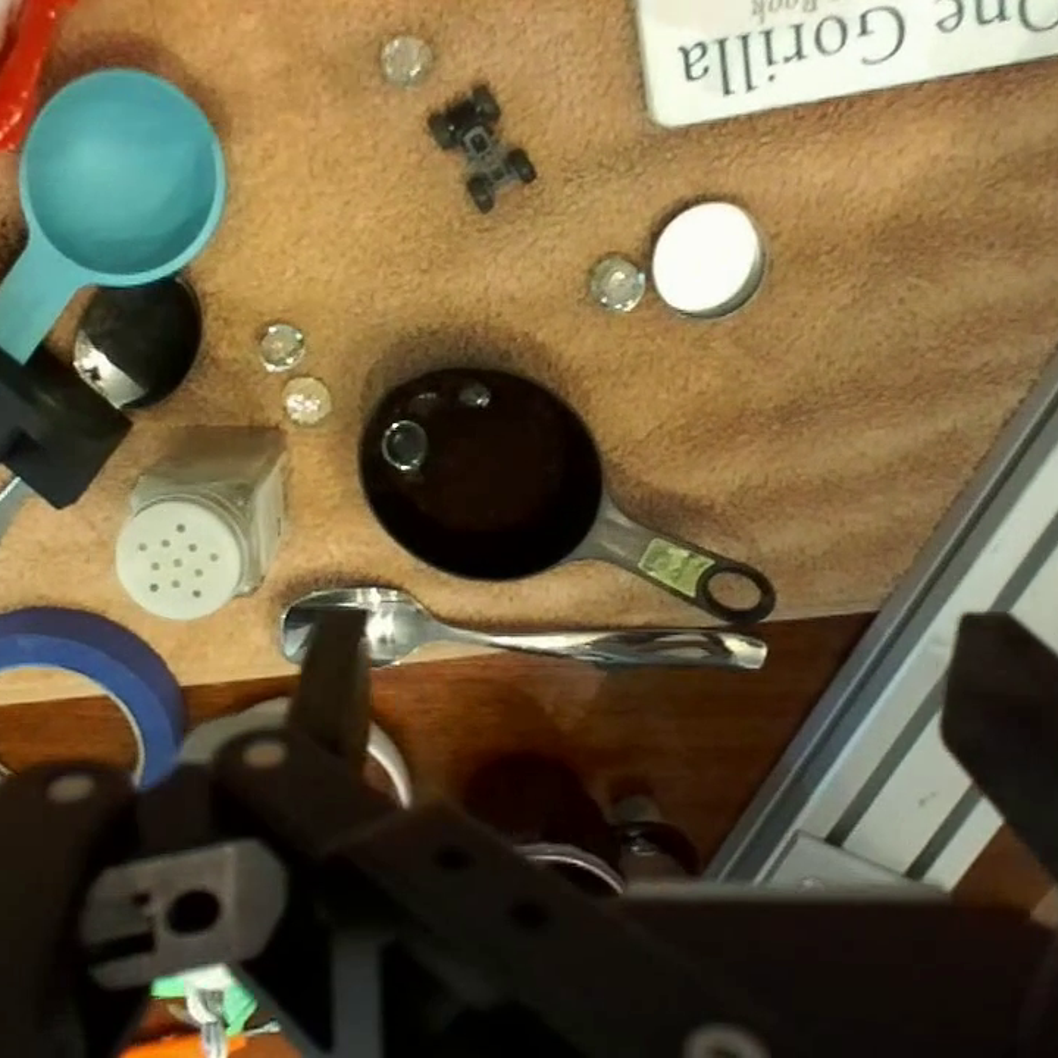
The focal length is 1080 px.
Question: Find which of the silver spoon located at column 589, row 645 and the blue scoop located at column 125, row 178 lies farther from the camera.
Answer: The silver spoon

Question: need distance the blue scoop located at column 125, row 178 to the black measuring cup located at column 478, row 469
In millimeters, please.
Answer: Approximately 172 millimeters

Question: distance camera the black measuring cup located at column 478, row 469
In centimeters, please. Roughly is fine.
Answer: Approximately 44 centimeters

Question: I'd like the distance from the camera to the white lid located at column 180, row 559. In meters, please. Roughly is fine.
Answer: Approximately 0.34 meters

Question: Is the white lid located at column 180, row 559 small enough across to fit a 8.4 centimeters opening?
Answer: Yes

